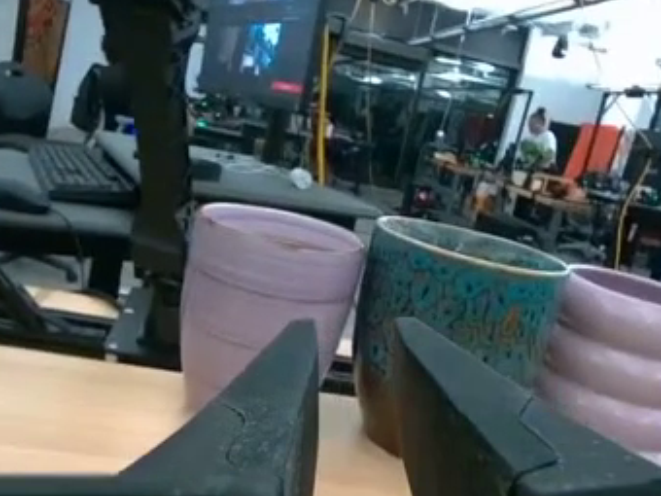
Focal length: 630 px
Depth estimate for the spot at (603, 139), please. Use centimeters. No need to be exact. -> It's 459 cm away.
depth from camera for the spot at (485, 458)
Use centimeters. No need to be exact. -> The depth is 7 cm.
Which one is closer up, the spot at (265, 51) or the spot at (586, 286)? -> Closer: the spot at (586, 286)
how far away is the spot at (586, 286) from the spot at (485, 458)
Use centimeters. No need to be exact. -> Somewhere around 28 cm.
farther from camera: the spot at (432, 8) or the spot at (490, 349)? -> The spot at (432, 8) is deeper.
